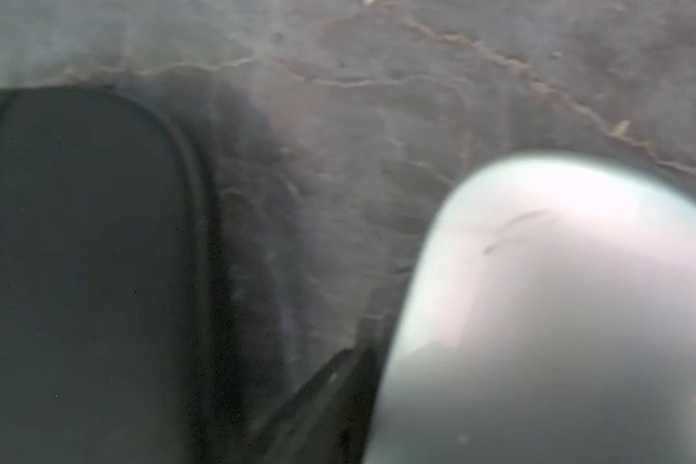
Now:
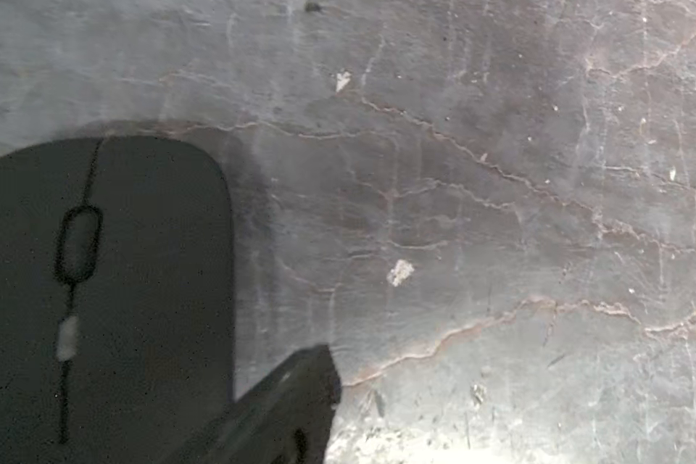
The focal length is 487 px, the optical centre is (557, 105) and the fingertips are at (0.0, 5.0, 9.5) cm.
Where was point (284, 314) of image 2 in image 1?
[316, 340]
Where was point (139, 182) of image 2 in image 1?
[50, 168]
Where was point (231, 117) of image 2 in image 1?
[217, 50]
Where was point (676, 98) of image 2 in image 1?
out of view
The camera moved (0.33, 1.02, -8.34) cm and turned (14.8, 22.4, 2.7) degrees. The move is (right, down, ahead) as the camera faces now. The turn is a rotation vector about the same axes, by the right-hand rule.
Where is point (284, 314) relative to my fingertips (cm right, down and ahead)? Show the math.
Match in image 1: (316, 340)
Lens distortion: small
With the camera's turn undone = (316, 340) rotated by (-14.8, -22.4, -2.7) degrees = (-92, 704)
Parallax in y = 704 − 314 = 390 px
Pixels from centre = 704 − 105 = 599 px
Depth = (focal length × move down − pixels from centre × move ahead) ÷ parallax = (487 × 1.02 − 599 × (-8.34)) ÷ 390 = (496.74 − (-4995.66)) ÷ 390 = 5492.4 ÷ 390 = 14.1 cm
Right of the camera ≈ -7.9 cm
Down from the camera ≈ 5.7 cm
From the fingertips = (right, down, depth) − fingertips = (-7.9, 5.7, 14.1) − (0.0, 5.0, 9.5) = (-7.9, 0.7, 4.6) cm
If I closed now, would that point be between the fingertips? no
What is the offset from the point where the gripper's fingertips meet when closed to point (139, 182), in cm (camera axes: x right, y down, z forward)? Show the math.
Match in image 1: (50, 168)
Lens distortion: small
With the camera's turn undone = (50, 168) rotated by (-14.8, -22.4, -2.7) degrees = (-832, 503)
Parallax in x = -832 − 139 = -971 px
Pixels from centre = -832 − 557 = -1389 px
Depth = (focal length × move right − pixels from centre × move ahead) ÷ parallax = (487 × 0.33 − (-1389) × (-8.34)) ÷ (-971) = (160.71 − 11584.26) ÷ (-971) = -11423.55 ÷ (-971) = 11.8 cm
Right of the camera ≈ -10.2 cm
Down from the camera ≈ 1.7 cm
From the fingertips = (right, down, depth) − fingertips = (-10.2, 1.7, 11.8) − (0.0, 5.0, 9.5) = (-10.2, -3.3, 2.3) cm
If I closed now, would that point be between the fingertips? no
